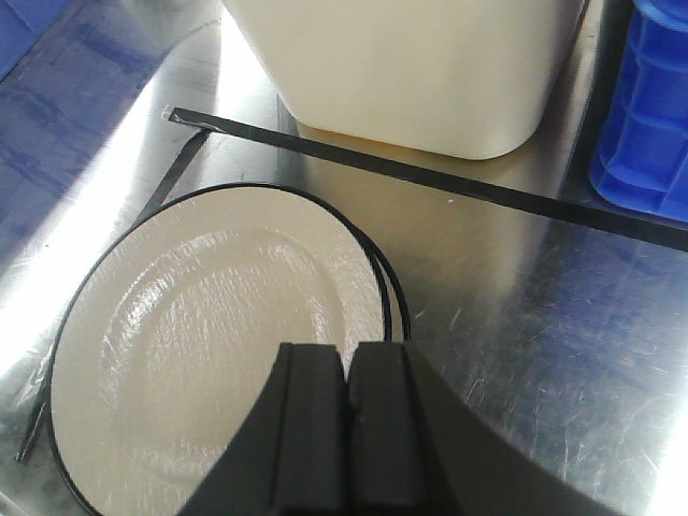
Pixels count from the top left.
Prompt: Give the depth of the spot at pixel <577, 347> relative to the camera.
Options: 35 cm | 51 cm | 75 cm
Response: 35 cm

Prompt: Give the depth of the spot at pixel <292, 298> relative to the camera.
Options: 21 cm | 36 cm
Response: 36 cm

Prompt: Give the depth of the spot at pixel <122, 483> relative to the camera.
Options: 57 cm | 9 cm | 31 cm | 16 cm
Response: 31 cm

Prompt: Give the depth of the spot at pixel <44, 361> relative to the camera.
Options: 15 cm | 45 cm | 26 cm
Response: 45 cm

Prompt: Give the depth of the spot at pixel <25, 238> relative to the camera.
Options: 14 cm | 27 cm | 101 cm | 52 cm
Response: 52 cm

